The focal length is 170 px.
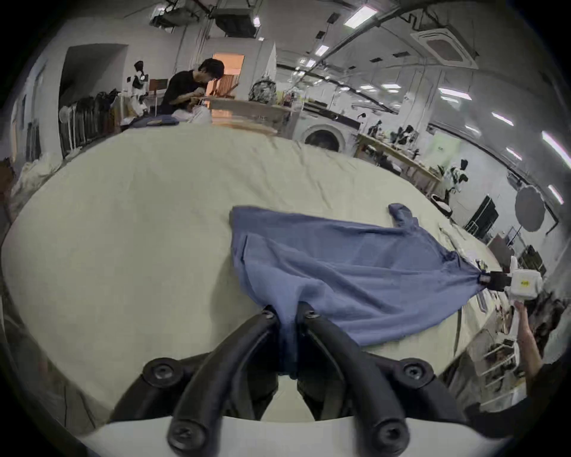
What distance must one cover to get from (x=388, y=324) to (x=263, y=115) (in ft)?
5.710

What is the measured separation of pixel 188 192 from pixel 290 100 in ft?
6.259

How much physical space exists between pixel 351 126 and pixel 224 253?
165.4 cm

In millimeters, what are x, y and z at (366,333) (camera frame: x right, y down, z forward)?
(88, 113, 148)

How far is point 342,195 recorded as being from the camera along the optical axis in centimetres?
49.4

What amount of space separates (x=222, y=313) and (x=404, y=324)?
0.764 feet

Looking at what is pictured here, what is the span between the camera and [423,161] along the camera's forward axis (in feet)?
12.595

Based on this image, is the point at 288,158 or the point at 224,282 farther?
the point at 288,158

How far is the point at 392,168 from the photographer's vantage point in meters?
3.780

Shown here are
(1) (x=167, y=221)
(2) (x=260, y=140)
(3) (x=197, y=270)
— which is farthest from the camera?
(2) (x=260, y=140)

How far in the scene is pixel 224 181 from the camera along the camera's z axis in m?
0.370

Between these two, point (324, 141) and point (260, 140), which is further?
point (324, 141)

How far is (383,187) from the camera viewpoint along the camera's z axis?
72.1 centimetres

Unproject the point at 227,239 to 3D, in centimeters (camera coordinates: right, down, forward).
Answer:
(-9.2, 1.7, 25.5)

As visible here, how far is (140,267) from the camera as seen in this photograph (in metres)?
0.171

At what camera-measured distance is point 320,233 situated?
0.275m

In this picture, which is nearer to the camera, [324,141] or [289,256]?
[289,256]

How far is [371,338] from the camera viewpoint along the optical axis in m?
0.144

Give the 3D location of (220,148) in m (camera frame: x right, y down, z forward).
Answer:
(-0.227, -0.281, 0.521)

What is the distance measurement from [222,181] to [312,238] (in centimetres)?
25.1

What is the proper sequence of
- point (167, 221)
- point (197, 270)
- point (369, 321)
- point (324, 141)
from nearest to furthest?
point (369, 321), point (197, 270), point (167, 221), point (324, 141)

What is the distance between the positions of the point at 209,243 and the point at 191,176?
0.212 meters

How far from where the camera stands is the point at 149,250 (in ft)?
0.632
